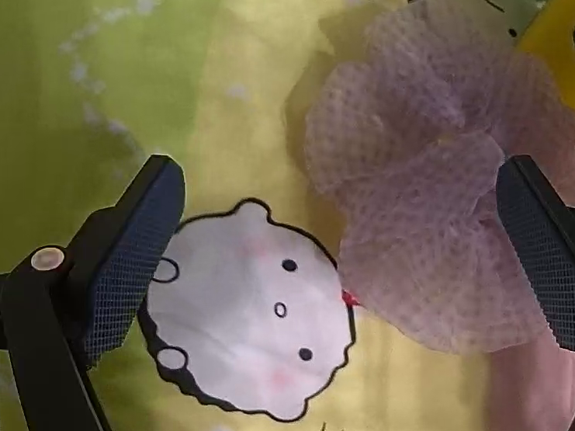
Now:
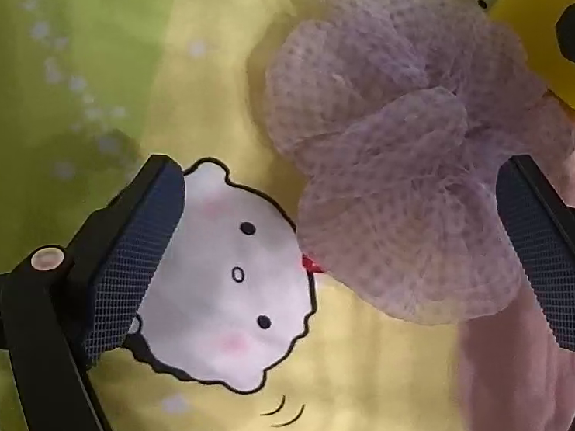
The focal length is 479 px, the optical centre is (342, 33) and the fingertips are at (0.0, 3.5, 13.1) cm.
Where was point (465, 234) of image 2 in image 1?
[499, 268]
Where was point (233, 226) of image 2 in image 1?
[275, 263]
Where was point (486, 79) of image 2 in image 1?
[520, 116]
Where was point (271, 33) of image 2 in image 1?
[309, 73]
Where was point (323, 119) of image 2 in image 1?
[364, 162]
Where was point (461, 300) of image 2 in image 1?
[494, 330]
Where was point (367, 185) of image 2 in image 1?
[408, 226]
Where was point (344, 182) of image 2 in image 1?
[385, 222]
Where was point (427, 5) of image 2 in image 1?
[465, 46]
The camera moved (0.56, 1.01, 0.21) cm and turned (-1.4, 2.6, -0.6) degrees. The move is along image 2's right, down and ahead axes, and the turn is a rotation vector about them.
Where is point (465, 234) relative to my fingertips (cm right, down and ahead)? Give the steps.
In image 1: (499, 268)
Lens distortion: too large to triangulate
Depth ≈ 13.4 cm
Right of the camera ≈ 3.8 cm
Down from the camera ≈ 6.2 cm
From the fingertips = (right, down, depth) - fingertips = (3.8, 6.2, 13.4) - (0.0, 3.5, 13.1) = (3.8, 2.7, 0.3) cm
If I closed now, would that point be between the fingertips? no
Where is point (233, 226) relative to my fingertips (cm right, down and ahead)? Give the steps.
In image 1: (275, 263)
Lens distortion: too large to triangulate
Depth ≈ 13.8 cm
Right of the camera ≈ -3.4 cm
Down from the camera ≈ 6.0 cm
From the fingertips = (right, down, depth) - fingertips = (-3.4, 6.0, 13.8) - (0.0, 3.5, 13.1) = (-3.4, 2.5, 0.7) cm
If I closed now, would that point be between the fingertips? no
